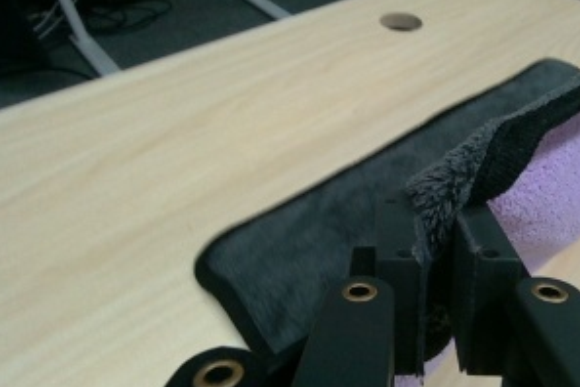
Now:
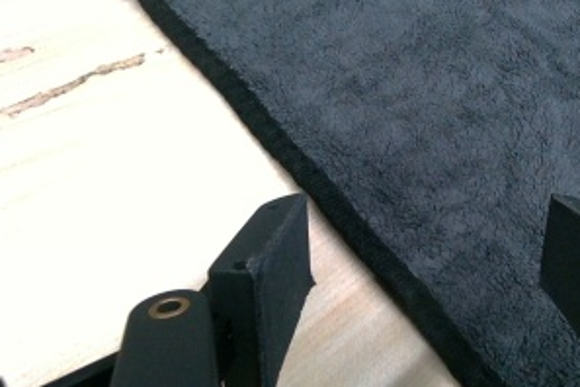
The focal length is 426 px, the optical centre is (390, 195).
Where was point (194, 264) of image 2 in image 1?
out of view
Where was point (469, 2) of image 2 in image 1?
hidden
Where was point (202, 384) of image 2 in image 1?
on the gripper
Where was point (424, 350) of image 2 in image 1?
out of view
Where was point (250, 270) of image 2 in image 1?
on the gripper
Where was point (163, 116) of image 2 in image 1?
out of view
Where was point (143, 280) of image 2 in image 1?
out of view
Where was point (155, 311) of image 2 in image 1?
on the gripper
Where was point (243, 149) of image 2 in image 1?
out of view
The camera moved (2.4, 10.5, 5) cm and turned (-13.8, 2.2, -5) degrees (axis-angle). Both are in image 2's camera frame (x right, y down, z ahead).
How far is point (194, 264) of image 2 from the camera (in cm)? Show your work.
In image 1: out of view, so can't triangulate
Depth ≈ 12.8 cm
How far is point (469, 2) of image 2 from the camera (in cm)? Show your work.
In image 1: hidden, so can't triangulate
Depth ≈ 20.8 cm
